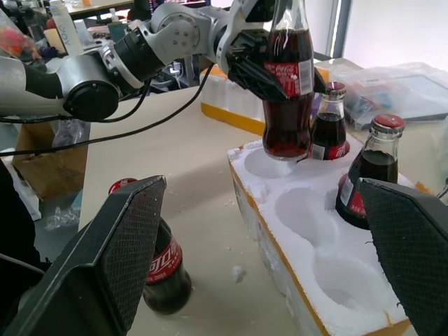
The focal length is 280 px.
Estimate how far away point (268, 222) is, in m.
0.29
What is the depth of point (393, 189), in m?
0.08
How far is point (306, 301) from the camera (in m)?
0.23
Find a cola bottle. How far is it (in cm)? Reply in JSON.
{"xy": [330, 146], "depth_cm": 35.4}
